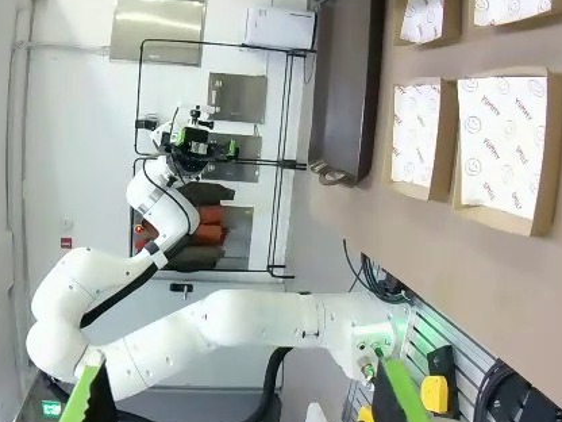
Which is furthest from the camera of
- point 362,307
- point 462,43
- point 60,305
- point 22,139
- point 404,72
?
point 22,139

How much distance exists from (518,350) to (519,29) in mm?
312

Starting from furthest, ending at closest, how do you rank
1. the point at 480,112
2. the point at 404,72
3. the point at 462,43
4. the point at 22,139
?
the point at 22,139 > the point at 404,72 > the point at 462,43 > the point at 480,112

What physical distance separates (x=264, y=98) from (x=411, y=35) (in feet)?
13.110

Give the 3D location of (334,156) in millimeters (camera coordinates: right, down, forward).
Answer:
(106, -108, 961)

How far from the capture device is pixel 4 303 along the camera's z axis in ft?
12.203

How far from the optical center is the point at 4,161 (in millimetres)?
3714

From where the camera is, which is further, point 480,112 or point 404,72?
point 404,72

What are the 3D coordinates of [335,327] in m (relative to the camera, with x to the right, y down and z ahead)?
(0.110, 0.228, 0.941)

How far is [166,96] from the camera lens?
14.284ft

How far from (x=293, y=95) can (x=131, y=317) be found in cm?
258.3

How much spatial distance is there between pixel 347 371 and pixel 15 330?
4066mm

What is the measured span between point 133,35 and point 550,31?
4.450 meters

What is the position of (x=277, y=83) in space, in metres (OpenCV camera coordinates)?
(-0.019, -1.208, 4.530)

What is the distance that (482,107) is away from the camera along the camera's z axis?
466 millimetres

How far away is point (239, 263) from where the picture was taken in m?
4.560

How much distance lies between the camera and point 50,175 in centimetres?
420.0

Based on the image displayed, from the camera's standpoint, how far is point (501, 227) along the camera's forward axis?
43.5 centimetres

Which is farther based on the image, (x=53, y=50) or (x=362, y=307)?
(x=53, y=50)

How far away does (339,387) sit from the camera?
3.114m

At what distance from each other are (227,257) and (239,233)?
255 millimetres

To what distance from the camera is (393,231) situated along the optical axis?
0.699 metres
